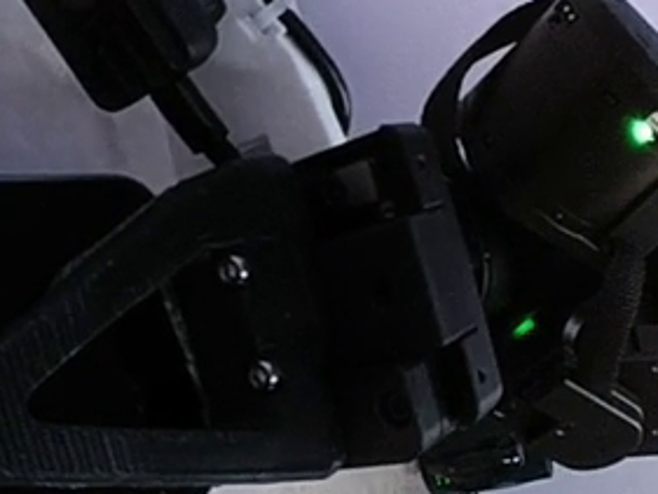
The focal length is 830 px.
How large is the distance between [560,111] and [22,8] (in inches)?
6.62

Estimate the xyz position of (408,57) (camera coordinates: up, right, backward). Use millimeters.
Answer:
(160, 70, -692)

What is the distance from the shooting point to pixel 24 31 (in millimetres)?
244

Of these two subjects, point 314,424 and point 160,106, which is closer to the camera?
point 314,424

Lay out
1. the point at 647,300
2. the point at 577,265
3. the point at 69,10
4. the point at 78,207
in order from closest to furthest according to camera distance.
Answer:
the point at 78,207 < the point at 69,10 < the point at 577,265 < the point at 647,300

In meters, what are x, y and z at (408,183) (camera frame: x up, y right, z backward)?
(0.012, 0.016, -0.164)

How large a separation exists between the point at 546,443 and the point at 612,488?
1.669 ft

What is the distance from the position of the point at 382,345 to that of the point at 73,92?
156mm

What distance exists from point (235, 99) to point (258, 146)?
1.2cm

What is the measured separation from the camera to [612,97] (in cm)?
19.6

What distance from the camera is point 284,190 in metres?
0.166

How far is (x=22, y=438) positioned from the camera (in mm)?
124

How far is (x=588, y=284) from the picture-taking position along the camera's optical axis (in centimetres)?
22.9

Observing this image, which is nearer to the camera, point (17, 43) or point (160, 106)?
point (160, 106)

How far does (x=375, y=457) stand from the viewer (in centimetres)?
16.4

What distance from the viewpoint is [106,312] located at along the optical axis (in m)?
0.139

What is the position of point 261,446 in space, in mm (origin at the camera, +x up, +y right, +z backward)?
(-38, -12, -155)

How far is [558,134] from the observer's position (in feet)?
0.677

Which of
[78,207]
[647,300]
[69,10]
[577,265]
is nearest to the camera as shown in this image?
[78,207]

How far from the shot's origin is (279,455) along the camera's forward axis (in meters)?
0.156

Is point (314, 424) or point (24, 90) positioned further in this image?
point (24, 90)

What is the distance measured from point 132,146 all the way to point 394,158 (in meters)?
0.155

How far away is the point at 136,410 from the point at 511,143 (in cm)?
11.9
